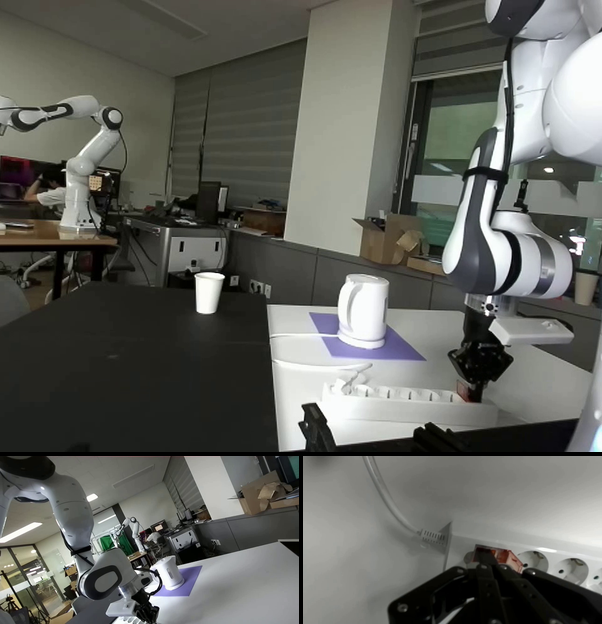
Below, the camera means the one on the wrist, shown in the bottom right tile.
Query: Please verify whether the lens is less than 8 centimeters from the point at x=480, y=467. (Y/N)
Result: N
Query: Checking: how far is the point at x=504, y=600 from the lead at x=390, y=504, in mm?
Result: Best guess: 152 millimeters.
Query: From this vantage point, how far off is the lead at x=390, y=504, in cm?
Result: Maybe 18.7 centimeters.
